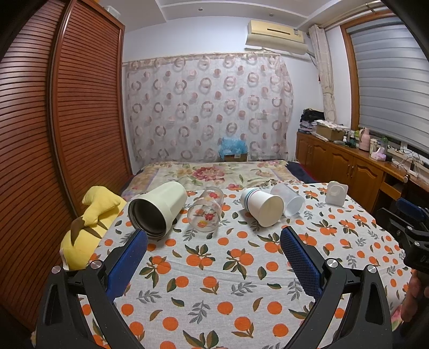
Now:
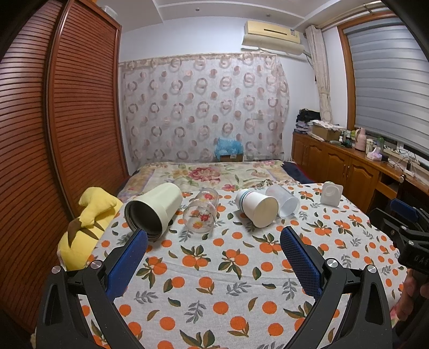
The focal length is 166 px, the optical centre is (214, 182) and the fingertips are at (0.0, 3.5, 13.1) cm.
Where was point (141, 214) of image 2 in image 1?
[145, 213]
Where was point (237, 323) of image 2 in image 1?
[242, 323]
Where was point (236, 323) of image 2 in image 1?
[241, 324]
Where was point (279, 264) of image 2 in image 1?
[285, 263]
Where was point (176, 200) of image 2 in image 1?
[180, 199]
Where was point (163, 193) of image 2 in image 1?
[167, 191]
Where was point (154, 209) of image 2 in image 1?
[159, 207]
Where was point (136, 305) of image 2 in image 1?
[138, 304]
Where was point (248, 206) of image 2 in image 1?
[253, 205]
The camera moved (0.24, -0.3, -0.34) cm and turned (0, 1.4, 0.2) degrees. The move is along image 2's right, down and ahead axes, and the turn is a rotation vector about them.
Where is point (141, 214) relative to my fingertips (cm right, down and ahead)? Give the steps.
Match in image 1: (145, 213)
Lens distortion: small
With the camera's turn undone = (145, 213) rotated by (0, -1.4, -0.2) degrees = (140, 214)
Disparity in x = 140 - 141 = -1 px, too small to triangulate
Estimated depth ≈ 33.6 cm
Right of the camera ≈ -16.0 cm
Down from the camera ≈ 7.0 cm
From the fingertips = (right, down, depth) - fingertips = (-16.0, 7.0, 33.6) - (0.0, 3.5, 13.1) = (-16.0, 3.5, 20.5) cm
Would closing now pinch that exact spot? no
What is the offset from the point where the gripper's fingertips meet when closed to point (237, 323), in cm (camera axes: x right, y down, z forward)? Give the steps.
Match in image 1: (242, 323)
Lens distortion: too large to triangulate
Estimated depth ≈ 15.5 cm
Right of the camera ≈ 3.1 cm
Down from the camera ≈ 18.2 cm
From the fingertips = (right, down, depth) - fingertips = (3.1, 18.2, 15.5) - (0.0, 3.5, 13.1) = (3.1, 14.7, 2.4) cm
Would closing now pinch that exact spot? no
